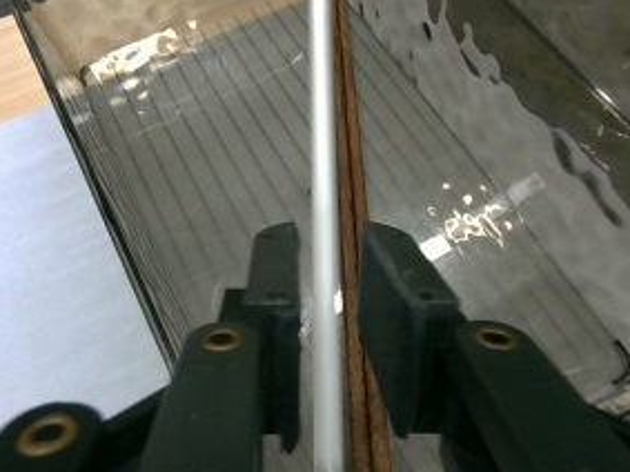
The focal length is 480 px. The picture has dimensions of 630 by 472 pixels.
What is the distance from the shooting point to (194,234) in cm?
21.2

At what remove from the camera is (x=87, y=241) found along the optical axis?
0.211 m

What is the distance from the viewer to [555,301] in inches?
8.07

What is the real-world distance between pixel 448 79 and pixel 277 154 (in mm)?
84

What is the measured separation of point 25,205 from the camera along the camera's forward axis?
217 millimetres

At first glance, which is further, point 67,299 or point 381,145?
point 381,145

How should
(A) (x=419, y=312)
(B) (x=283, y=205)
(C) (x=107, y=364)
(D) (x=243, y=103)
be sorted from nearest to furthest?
(A) (x=419, y=312), (C) (x=107, y=364), (B) (x=283, y=205), (D) (x=243, y=103)

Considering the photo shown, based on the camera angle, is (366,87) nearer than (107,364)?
No

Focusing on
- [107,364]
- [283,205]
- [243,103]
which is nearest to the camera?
[107,364]

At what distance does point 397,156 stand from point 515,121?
54 mm

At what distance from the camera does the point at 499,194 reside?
222 mm

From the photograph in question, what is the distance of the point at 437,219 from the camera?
217 millimetres

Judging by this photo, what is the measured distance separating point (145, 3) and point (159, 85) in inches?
1.67

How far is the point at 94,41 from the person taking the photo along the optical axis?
24.2 centimetres

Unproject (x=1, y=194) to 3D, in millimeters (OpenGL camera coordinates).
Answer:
(-148, 19, -219)

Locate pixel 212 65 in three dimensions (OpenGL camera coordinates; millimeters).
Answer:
(-53, 89, -248)

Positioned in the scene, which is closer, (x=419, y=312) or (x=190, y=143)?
(x=419, y=312)

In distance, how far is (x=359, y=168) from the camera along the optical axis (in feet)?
0.730

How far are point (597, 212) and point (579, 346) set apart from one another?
0.186 feet

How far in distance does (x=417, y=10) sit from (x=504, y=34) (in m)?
0.052

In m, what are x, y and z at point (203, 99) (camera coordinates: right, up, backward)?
(-0.056, 0.069, -0.240)

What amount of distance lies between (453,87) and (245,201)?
106 millimetres

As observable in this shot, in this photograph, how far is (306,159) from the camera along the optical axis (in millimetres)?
227
